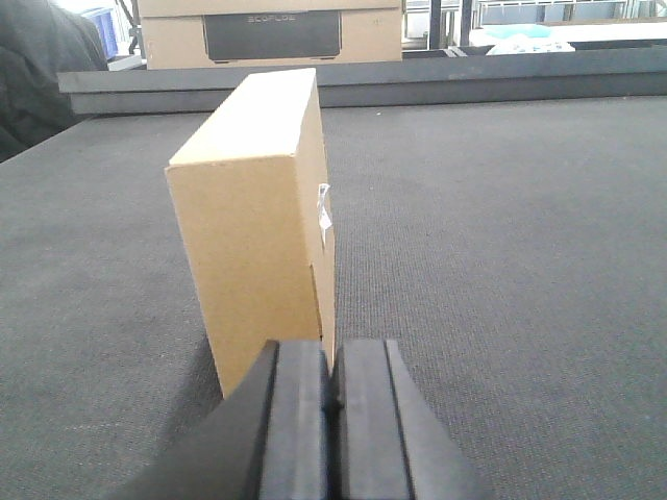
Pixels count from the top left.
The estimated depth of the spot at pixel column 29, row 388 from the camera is 12.6 inches.
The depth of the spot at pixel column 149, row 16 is 37.5 inches.
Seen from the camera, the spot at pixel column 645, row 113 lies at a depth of 32.1 inches.
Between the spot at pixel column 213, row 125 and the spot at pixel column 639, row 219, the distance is 16.5 inches.
